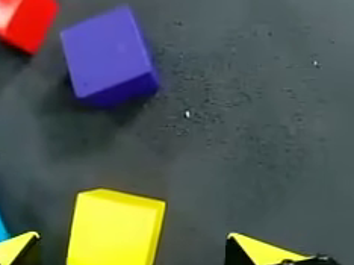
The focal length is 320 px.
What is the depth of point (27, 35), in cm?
15.1
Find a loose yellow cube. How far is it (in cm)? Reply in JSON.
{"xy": [115, 237], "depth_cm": 11.1}
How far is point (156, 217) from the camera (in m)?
0.11
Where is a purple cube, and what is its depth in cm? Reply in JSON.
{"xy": [109, 55], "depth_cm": 12.1}
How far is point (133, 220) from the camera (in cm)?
11.1
